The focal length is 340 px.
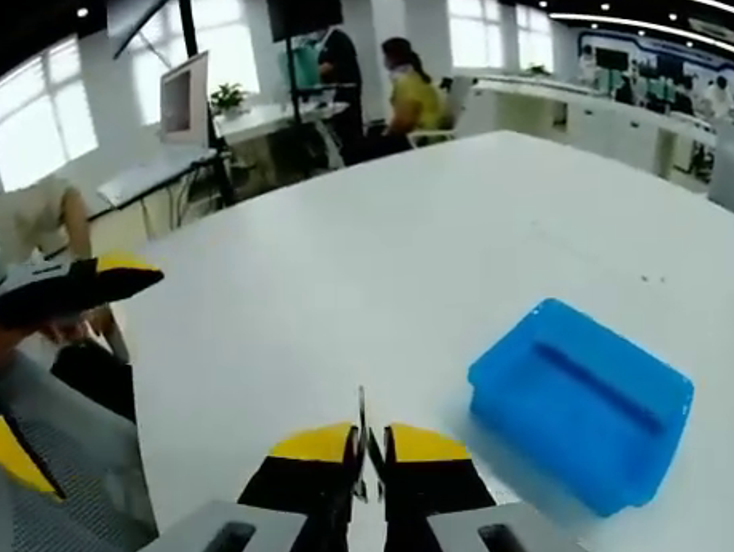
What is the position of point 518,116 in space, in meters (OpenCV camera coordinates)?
(1.507, -1.563, 2.829)

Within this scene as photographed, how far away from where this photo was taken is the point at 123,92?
9.353 feet

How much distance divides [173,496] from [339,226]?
0.451 metres

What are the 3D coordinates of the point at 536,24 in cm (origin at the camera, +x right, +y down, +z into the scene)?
(326.3, -474.7, 451.5)

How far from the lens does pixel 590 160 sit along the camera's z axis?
746mm

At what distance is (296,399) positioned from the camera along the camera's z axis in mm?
286

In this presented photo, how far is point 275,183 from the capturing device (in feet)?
8.453

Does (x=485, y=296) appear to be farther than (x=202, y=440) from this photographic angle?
Yes

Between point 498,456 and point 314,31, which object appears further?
point 314,31

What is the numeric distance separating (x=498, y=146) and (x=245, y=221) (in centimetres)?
72.1

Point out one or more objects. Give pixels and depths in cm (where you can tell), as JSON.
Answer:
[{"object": "tweezers", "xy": [360, 412]}, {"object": "blue container", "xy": [579, 400], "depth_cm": 23.6}]

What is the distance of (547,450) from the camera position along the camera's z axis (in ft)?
0.605

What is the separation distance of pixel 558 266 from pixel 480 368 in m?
0.252

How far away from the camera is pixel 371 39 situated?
3.908 m

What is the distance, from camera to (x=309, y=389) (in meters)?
0.293

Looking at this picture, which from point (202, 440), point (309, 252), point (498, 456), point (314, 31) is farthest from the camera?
point (314, 31)

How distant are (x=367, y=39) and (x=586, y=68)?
10.999 ft

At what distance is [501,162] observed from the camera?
75.2 centimetres
